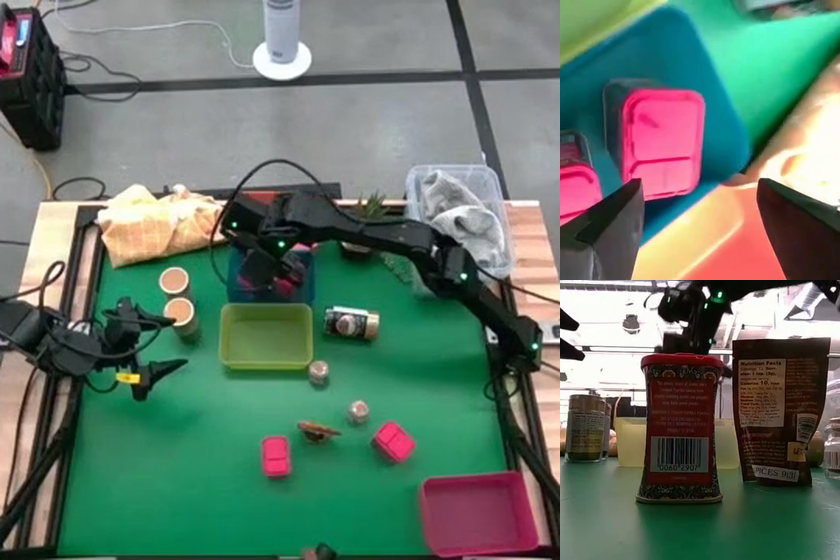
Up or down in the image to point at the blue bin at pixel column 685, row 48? up
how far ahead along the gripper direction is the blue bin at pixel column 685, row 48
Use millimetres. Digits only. 92
